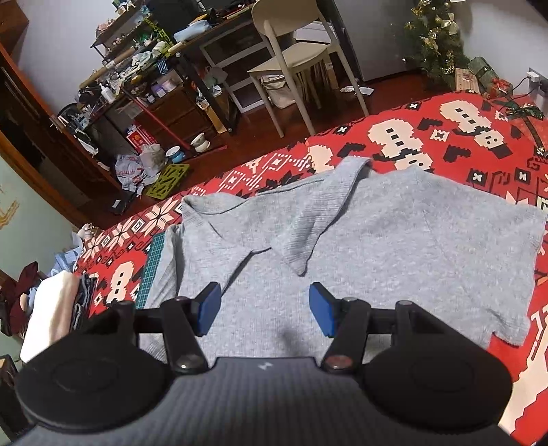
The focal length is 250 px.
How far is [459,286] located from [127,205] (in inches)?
82.76

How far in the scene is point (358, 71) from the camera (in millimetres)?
1290

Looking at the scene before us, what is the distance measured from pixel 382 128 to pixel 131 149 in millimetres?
2506

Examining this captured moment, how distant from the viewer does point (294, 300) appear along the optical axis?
0.756 feet

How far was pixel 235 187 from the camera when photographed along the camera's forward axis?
0.400m

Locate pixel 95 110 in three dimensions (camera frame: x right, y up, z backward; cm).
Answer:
(-143.3, 97.0, -164.0)

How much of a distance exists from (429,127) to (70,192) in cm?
342.8

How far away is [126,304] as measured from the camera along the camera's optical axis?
0.266 ft

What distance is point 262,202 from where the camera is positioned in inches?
12.07

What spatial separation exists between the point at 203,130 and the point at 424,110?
5.558 ft

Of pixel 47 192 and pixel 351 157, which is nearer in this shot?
pixel 351 157

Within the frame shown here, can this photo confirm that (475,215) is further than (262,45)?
No

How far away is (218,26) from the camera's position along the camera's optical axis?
112.4 cm

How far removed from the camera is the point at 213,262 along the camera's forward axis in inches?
11.75

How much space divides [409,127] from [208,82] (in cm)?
158.3

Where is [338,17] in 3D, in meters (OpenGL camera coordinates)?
(0.421, 1.177, -1.037)

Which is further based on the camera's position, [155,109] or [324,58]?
[155,109]

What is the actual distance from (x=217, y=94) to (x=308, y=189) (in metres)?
1.514

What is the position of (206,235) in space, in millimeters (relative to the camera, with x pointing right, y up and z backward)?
(-77, -13, -330)

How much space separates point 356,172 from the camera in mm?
254

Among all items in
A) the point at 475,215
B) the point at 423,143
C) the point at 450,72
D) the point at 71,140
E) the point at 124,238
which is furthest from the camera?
the point at 71,140

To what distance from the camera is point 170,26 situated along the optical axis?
1130 millimetres

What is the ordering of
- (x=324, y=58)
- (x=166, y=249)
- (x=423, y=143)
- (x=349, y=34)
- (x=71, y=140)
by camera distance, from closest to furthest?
(x=423, y=143), (x=166, y=249), (x=349, y=34), (x=324, y=58), (x=71, y=140)
